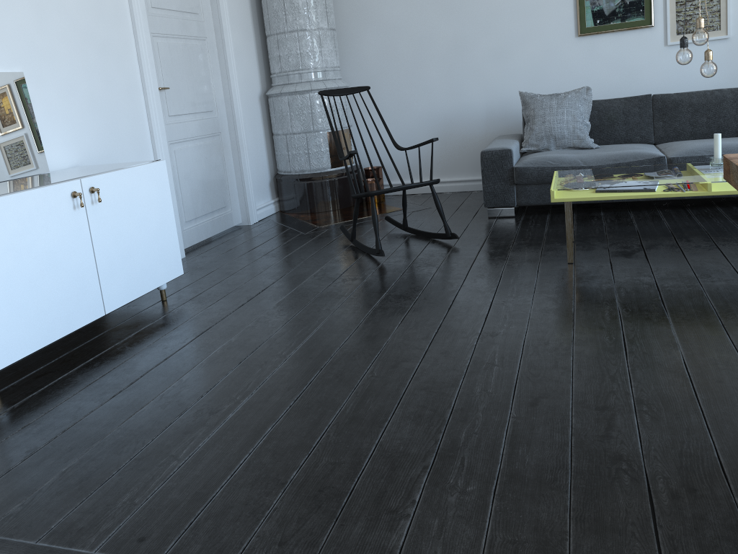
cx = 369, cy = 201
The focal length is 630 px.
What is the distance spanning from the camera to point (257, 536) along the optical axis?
4.77ft

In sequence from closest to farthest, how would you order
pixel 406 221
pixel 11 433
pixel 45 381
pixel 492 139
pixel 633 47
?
pixel 11 433, pixel 45 381, pixel 406 221, pixel 633 47, pixel 492 139

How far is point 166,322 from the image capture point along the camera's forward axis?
118 inches

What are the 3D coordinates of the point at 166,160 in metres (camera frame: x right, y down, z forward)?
(-1.32, -0.27, 4.14)

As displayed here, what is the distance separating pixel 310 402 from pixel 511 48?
4.00m

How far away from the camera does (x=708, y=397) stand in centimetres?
183

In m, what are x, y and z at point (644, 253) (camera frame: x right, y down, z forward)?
(1.45, 0.27, 3.33)

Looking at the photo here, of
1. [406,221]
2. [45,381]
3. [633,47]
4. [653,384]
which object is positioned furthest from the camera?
[633,47]

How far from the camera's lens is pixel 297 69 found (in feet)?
17.2

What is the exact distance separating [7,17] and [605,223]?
3.50 m

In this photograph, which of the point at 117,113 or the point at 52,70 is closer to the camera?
the point at 52,70

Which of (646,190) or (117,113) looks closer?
(646,190)

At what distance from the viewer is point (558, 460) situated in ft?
5.30

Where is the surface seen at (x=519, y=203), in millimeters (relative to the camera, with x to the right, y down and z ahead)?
(1035, 17, 4371)

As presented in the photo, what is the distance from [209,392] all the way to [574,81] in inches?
160

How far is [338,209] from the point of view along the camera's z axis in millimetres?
5407

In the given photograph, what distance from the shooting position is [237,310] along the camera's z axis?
10.0ft

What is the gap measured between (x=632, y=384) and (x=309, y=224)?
10.6 feet

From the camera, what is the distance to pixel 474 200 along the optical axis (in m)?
5.16

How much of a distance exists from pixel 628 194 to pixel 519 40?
257 cm

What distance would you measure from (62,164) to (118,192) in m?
0.64

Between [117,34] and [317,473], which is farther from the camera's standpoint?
[117,34]

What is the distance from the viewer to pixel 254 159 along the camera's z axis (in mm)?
5310
